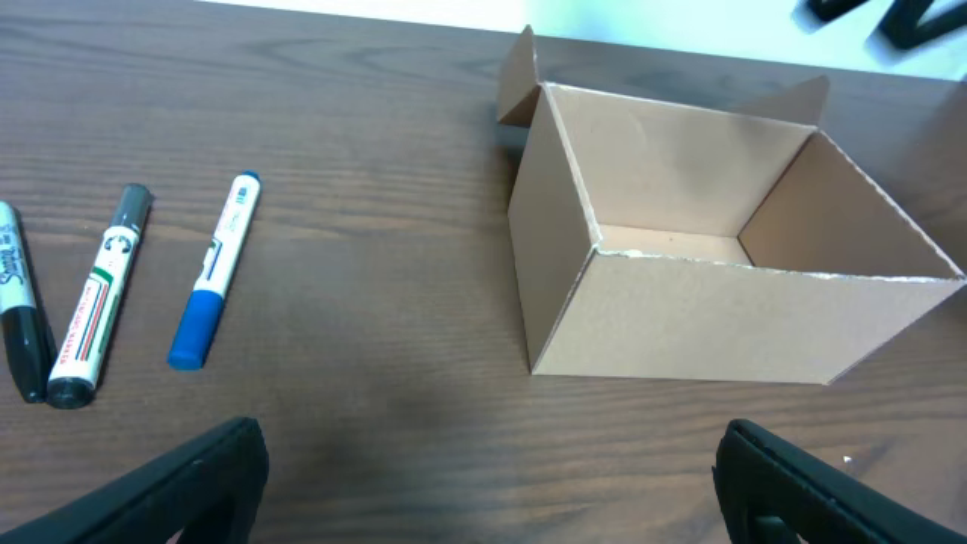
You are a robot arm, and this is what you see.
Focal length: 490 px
Question: From the camera's perspective, if the gripper moves sideways to knock the white marker located at (x=206, y=301) aside, is the gripper side closest to the white marker located at (x=206, y=301) its left or right?
Answer: left

Question: To blur out the box located at (x=673, y=263) for privacy, which half of the image can stay sharp, left or right?
Answer: left

Question: To back away from the box located at (x=673, y=263), should the gripper move toward the left or right side of the image?
Answer: left

